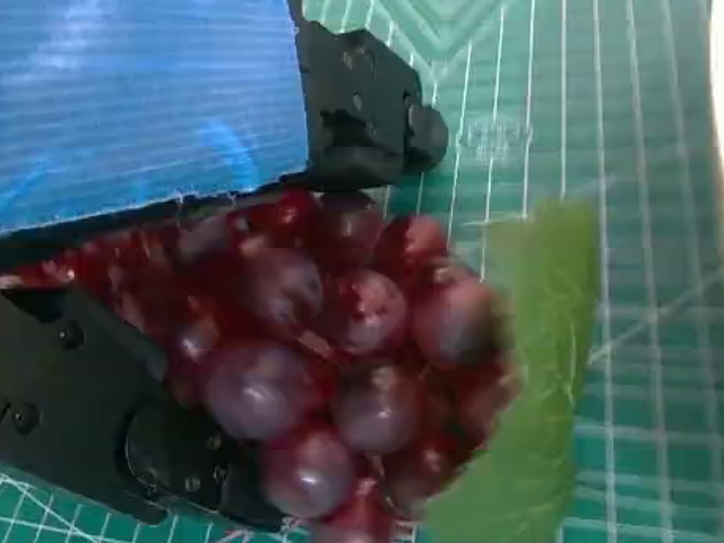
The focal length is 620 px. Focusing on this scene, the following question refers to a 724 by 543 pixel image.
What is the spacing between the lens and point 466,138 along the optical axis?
183 mm

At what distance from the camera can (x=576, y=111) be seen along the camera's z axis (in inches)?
7.11

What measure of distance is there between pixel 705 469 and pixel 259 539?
91 millimetres

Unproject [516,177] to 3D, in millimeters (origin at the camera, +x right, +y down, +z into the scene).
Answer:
(41, -25, 170)

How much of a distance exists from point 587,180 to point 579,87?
0.04 metres

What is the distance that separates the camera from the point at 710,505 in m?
0.12

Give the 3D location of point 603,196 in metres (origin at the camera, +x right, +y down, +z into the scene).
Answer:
(0.061, -0.019, 0.162)

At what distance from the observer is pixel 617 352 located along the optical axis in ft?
0.46

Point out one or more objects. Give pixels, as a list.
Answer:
- green leaf [535,376]

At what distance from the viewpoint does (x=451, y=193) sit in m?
0.17

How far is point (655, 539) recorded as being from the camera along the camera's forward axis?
0.380ft

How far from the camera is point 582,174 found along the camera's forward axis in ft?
0.55

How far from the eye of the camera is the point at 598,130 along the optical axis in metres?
0.17
